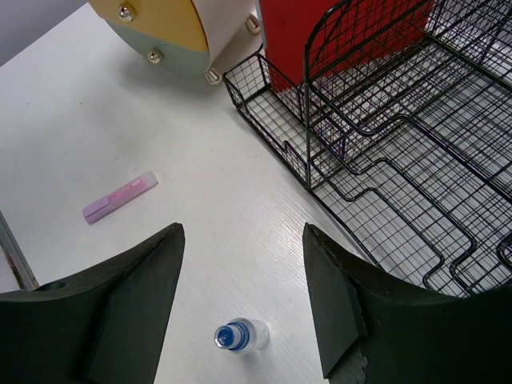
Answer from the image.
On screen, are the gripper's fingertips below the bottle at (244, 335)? No.
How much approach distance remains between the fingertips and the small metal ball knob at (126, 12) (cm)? 37.1cm ahead.
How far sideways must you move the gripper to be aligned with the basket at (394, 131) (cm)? 19.1cm right, approximately.
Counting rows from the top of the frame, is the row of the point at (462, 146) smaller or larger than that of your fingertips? The row number is smaller for the point at (462, 146).
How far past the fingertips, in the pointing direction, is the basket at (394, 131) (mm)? About 255mm along the axis.
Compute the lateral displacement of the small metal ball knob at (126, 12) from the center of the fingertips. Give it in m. Around 0.170m left.
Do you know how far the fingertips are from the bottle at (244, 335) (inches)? Something like 5.8in.
